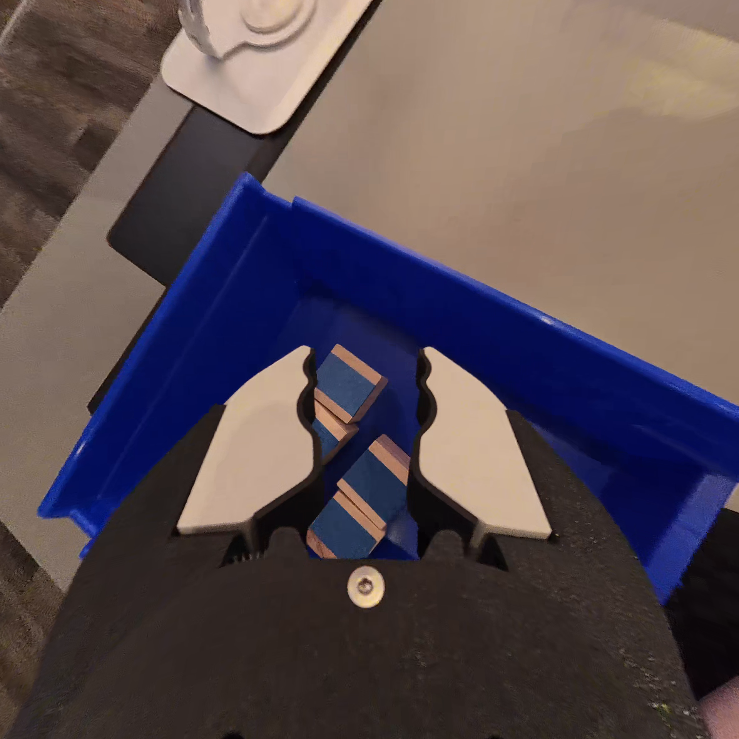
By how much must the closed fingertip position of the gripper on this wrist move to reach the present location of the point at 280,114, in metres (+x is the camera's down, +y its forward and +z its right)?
(-0.224, 0.137, -0.080)

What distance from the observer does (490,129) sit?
248 millimetres

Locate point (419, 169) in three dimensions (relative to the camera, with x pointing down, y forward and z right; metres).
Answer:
(-0.165, 0.255, 0.041)

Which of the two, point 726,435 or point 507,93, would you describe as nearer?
point 726,435

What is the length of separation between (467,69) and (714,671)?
0.436 metres

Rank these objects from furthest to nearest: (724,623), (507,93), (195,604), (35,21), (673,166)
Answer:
(35,21) → (507,93) → (673,166) → (724,623) → (195,604)

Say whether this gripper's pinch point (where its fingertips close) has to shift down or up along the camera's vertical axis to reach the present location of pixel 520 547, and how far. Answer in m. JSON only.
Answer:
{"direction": "down", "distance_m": 0.042}

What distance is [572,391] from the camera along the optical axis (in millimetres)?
168

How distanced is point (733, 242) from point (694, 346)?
0.076 meters

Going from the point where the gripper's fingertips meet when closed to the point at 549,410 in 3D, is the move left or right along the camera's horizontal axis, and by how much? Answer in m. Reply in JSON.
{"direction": "right", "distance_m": 0.123}

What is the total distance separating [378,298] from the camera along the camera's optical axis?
21.1cm

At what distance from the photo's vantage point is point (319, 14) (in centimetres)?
28.7

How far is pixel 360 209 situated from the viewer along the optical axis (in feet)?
0.856

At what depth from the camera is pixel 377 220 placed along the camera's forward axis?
0.844 ft

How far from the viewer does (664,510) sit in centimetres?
16.2

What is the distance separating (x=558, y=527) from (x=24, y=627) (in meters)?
1.925

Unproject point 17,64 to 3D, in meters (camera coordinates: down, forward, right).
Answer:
(-1.457, 1.481, -1.680)

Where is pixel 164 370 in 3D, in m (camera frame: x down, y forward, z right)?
(0.001, 0.180, -0.119)

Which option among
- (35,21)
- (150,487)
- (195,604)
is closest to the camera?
(195,604)

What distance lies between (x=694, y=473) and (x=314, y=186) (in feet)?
1.059

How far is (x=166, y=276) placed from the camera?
0.949ft

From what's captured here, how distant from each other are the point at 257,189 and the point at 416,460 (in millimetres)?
167

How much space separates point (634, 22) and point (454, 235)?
21.0 centimetres

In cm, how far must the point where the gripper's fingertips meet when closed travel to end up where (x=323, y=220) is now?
7.2

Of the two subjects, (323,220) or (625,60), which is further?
(625,60)

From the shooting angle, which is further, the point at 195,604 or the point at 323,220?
the point at 323,220

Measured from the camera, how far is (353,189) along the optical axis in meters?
0.264
